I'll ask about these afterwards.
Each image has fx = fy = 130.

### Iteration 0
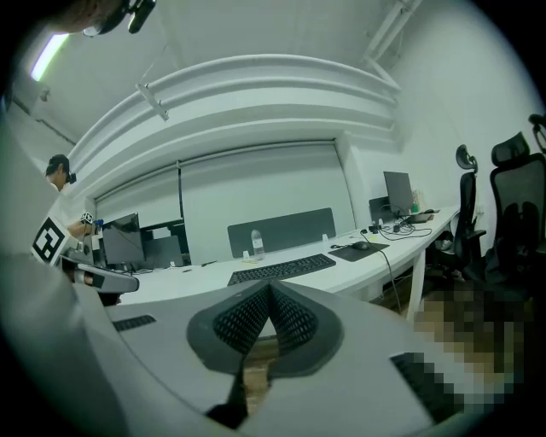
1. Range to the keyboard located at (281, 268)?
~53.7 cm.
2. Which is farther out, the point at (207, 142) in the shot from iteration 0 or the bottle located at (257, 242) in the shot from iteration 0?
The point at (207, 142) in the shot from iteration 0.
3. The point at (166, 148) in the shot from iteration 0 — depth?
~96.2 cm.

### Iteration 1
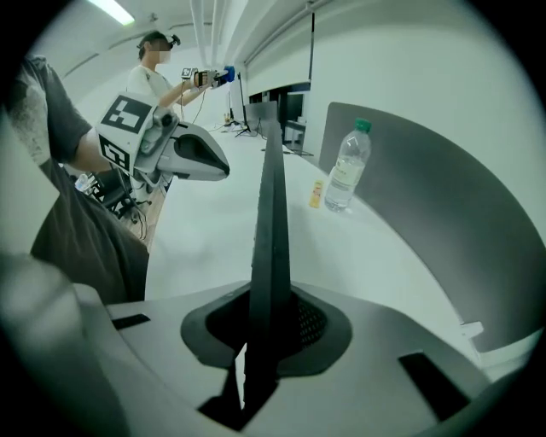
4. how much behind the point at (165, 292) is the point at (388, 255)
~4.8 cm.
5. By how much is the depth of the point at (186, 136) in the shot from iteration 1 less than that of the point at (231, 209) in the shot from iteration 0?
101.8 cm.
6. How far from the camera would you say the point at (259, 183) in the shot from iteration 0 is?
~121.5 cm.
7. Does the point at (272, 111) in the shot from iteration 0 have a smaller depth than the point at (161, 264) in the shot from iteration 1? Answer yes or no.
No.
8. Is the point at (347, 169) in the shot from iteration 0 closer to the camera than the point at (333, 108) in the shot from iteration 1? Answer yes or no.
No.
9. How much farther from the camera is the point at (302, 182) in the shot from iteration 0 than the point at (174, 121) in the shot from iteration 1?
111.6 cm.
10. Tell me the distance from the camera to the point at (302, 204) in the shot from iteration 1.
~34.7 cm.
